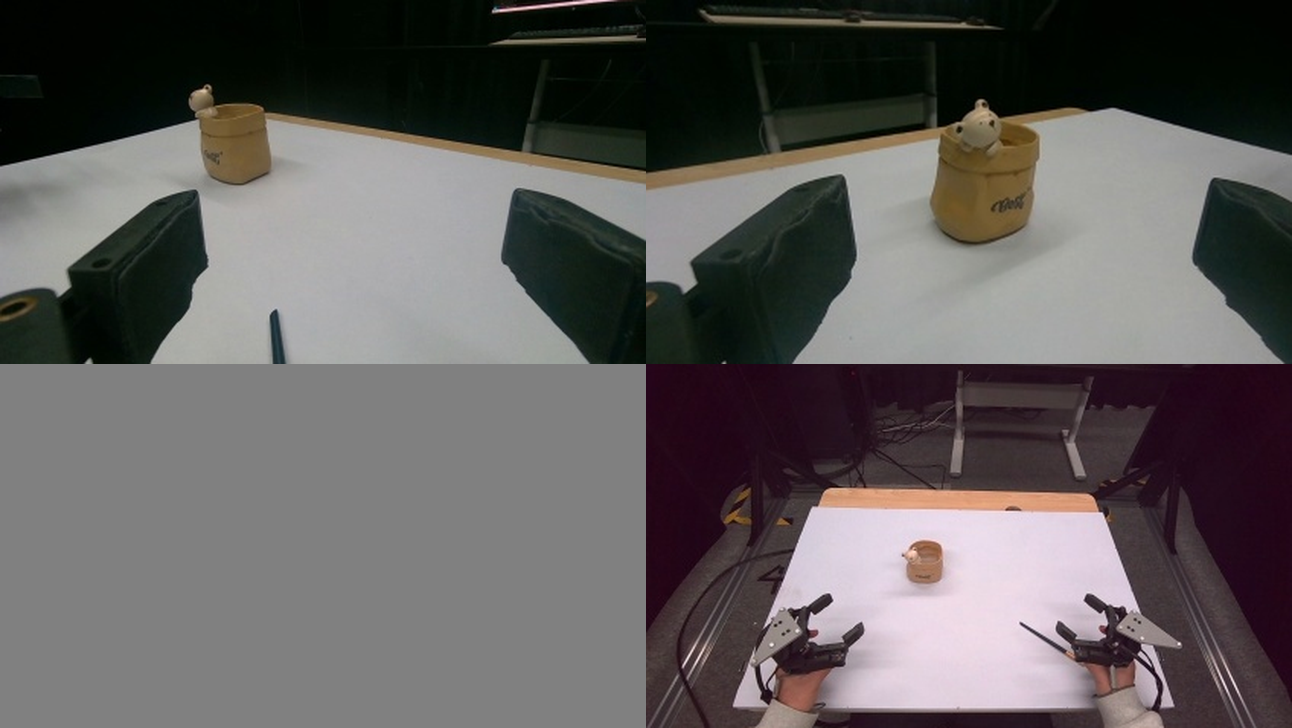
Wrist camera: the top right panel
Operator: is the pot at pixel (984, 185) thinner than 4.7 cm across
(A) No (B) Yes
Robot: (A)
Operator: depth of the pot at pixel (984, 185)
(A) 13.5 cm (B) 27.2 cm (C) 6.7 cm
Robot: (B)
